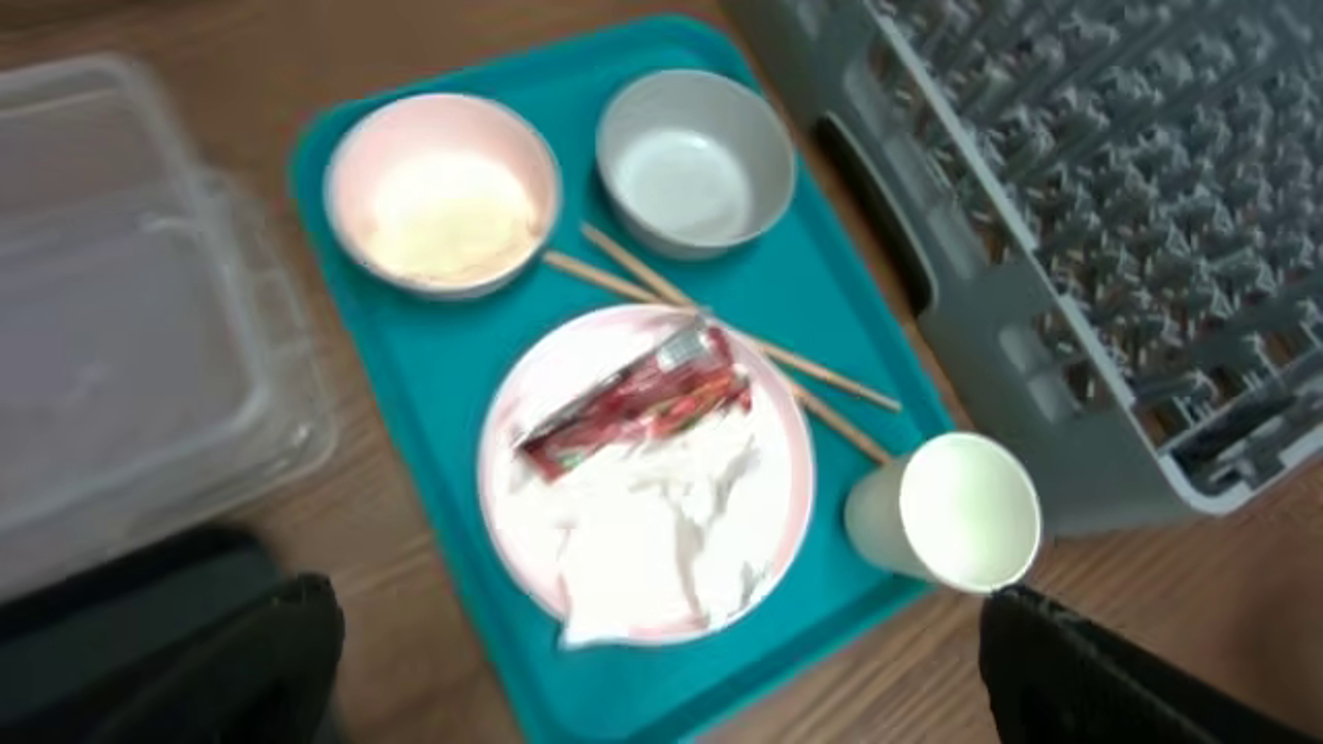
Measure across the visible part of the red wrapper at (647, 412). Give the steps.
Physical size ~ 12.4 cm
Edge pixels: (549, 479), (733, 356)
Size in the image = sqrt((733 - 549)**2 + (479 - 356)**2) = 221 px
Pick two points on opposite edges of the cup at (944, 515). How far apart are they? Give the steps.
Physical size ~ 7.7 cm
Edge pixels: (926, 580), (969, 433)
Size in the image = sqrt((969 - 926)**2 + (580 - 433)**2) = 153 px
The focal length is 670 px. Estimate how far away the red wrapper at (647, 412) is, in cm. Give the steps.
Depth = focal length * physical size / size in the image = 670 * 12.4 / 221 = 37.6 cm
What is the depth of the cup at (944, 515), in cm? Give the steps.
Depth = focal length * physical size / size in the image = 670 * 7.7 / 153 = 33.7 cm
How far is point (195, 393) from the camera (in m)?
0.354
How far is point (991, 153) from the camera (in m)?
0.483
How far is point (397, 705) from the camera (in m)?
0.336
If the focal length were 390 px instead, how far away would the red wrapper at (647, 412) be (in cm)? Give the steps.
Depth = focal length * physical size / size in the image = 390 * 12.4 / 221 = 21.9 cm
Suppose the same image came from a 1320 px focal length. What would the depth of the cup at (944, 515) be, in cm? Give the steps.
Depth = focal length * physical size / size in the image = 1320 * 7.7 / 153 = 66.4 cm
